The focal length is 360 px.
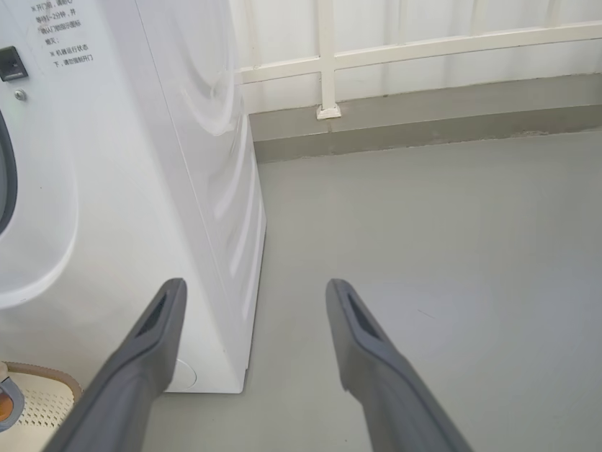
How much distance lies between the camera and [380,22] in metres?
0.96

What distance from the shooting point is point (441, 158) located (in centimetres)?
91.8

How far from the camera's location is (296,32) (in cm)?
94.2

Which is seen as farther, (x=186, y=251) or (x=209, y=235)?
(x=209, y=235)

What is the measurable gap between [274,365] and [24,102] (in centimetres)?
44.3

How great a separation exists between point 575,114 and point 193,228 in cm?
102.6

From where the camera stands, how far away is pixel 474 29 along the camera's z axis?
97.9cm

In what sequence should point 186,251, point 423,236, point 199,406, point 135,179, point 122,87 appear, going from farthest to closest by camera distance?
1. point 423,236
2. point 199,406
3. point 186,251
4. point 135,179
5. point 122,87

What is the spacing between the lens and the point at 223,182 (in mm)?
425

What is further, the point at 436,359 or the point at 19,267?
the point at 436,359

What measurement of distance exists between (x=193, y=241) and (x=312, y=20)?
0.83 meters

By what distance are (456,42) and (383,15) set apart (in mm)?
201

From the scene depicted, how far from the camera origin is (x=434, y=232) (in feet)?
2.34

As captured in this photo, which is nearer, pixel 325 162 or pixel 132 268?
pixel 132 268

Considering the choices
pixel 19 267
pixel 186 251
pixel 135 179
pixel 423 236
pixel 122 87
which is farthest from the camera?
pixel 423 236

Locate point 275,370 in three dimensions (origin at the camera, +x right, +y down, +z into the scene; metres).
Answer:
(-0.038, 0.210, 0.510)

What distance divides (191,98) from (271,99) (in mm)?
792

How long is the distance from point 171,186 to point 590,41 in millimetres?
1281

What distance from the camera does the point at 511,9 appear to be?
0.96 metres

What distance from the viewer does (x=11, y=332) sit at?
385mm

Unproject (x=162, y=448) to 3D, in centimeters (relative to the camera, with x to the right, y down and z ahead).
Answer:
(-17.9, 29.1, 42.9)

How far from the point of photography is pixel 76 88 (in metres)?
0.21

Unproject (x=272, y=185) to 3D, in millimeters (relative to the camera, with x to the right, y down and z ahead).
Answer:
(-75, -103, 909)
